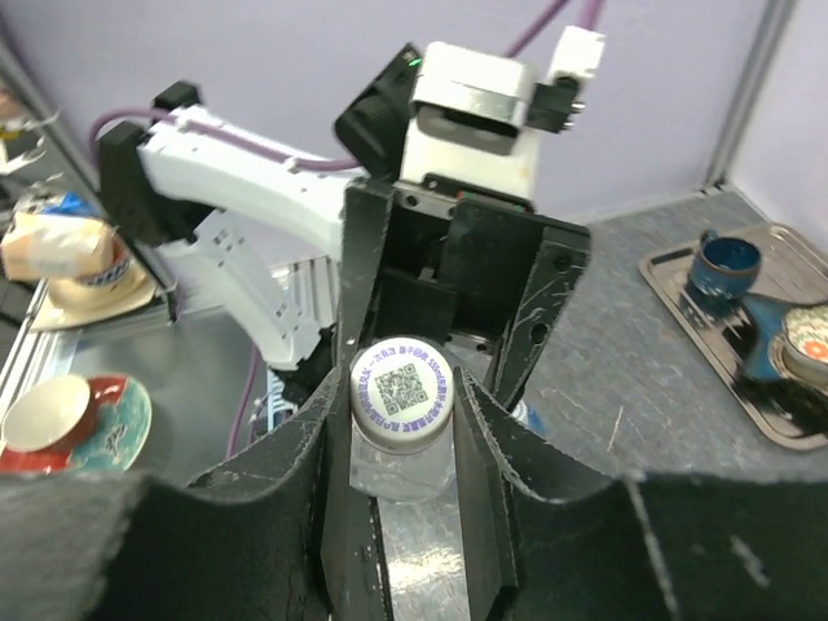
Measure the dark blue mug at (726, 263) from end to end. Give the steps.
True size ≈ 9.2 cm
Edge pixels: (715, 297), (735, 238)
Size in the image = √((735 − 715)² + (297 − 238)²) = 62 px
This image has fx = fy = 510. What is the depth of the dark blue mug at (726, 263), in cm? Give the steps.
Distance = focal length × true size ÷ size in the image = 510 × 9.2 ÷ 62 = 75.7 cm
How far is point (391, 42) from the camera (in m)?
0.672
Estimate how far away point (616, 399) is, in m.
0.663
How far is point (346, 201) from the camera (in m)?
0.215
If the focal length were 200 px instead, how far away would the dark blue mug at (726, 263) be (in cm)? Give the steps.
Distance = focal length × true size ÷ size in the image = 200 × 9.2 ÷ 62 = 29.7 cm
